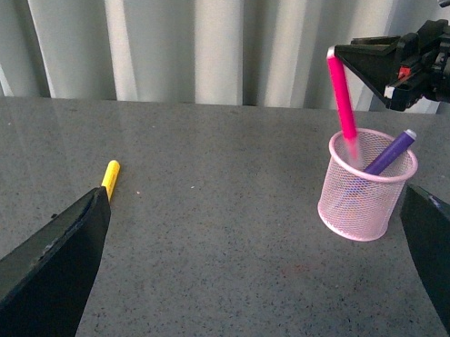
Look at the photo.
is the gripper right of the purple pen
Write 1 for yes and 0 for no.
0

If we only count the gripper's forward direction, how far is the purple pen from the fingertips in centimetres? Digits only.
24.4

